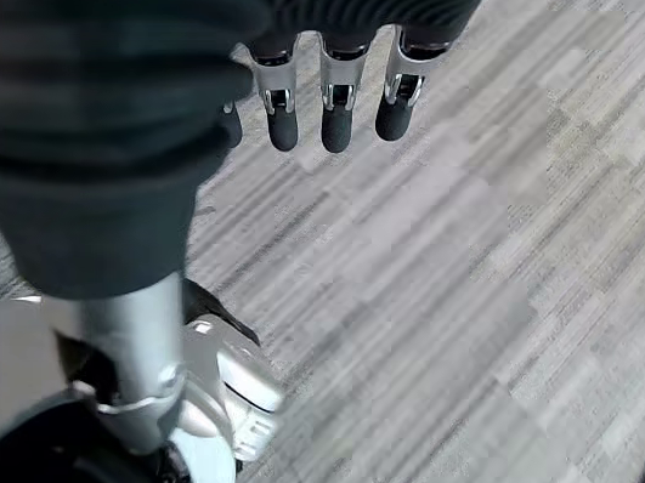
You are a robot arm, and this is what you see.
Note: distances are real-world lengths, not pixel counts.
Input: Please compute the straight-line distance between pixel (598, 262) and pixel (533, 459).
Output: 33.7 cm
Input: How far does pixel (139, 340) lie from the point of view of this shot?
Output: 10.7 cm
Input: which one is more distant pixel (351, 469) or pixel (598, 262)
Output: pixel (598, 262)
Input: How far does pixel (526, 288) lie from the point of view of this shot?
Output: 65.3 cm
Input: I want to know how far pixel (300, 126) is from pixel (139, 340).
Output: 57.5 cm
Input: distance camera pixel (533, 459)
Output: 60.3 cm
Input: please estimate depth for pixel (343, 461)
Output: 55.7 cm
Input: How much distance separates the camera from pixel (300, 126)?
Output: 63.8 cm
